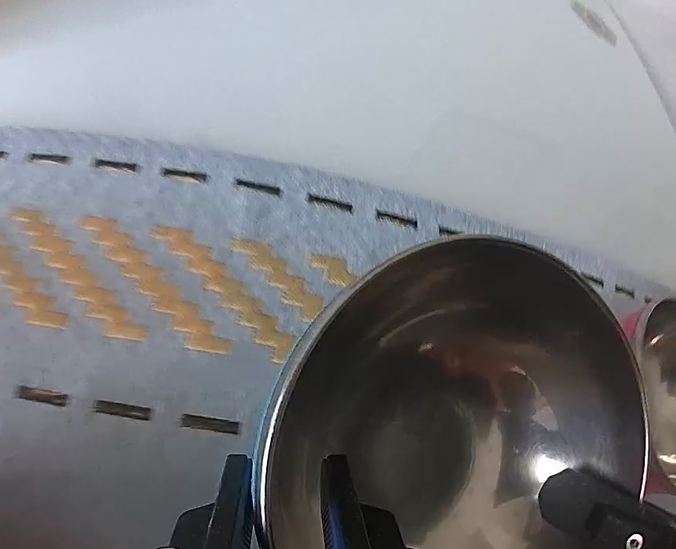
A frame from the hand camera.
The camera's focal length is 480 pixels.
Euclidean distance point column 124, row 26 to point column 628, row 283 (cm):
41
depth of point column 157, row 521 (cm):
17
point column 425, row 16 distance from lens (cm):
38
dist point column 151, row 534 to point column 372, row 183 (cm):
22
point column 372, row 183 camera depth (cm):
28
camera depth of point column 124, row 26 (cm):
27
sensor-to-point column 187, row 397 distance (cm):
20
